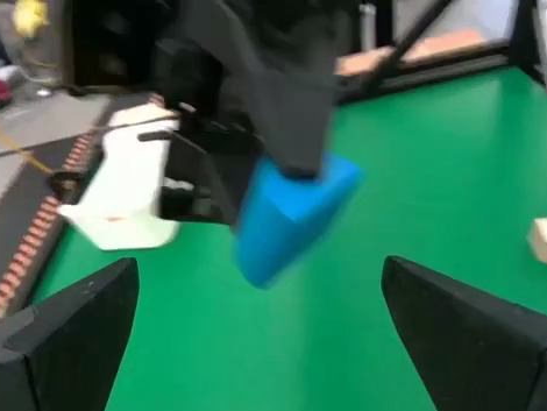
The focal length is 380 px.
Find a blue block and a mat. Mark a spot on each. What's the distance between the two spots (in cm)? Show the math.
Blue block: at (292, 215), depth ≈ 8.7 cm
Mat: at (276, 314), depth ≈ 38.9 cm
Difference across the image ≈ 10.9 cm
Depth difference = 38.9 - 8.7 = 30.2 cm
Straight-line distance = √(difference across the image² + depth difference²) = √(10.9² + 30.2²) = 32.1 cm
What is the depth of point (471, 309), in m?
0.08
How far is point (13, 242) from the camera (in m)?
2.06
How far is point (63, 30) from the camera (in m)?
0.15
